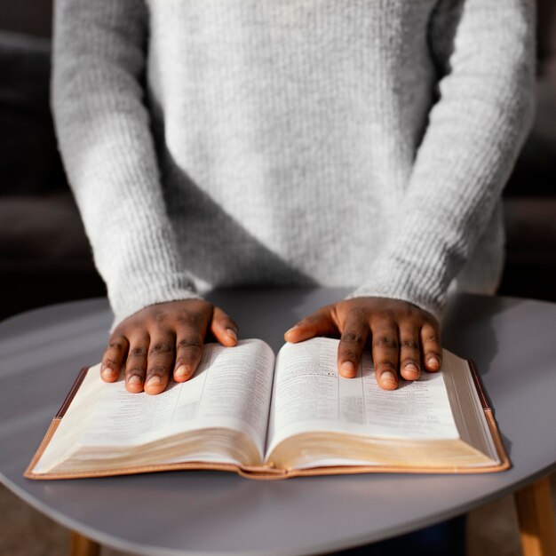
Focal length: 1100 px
Compute the real length of the open book. Roughly is fine. Approximately 32cm.
Checking: how far is the open book from my camera right now? Roughly is fine. Approximately 80cm.
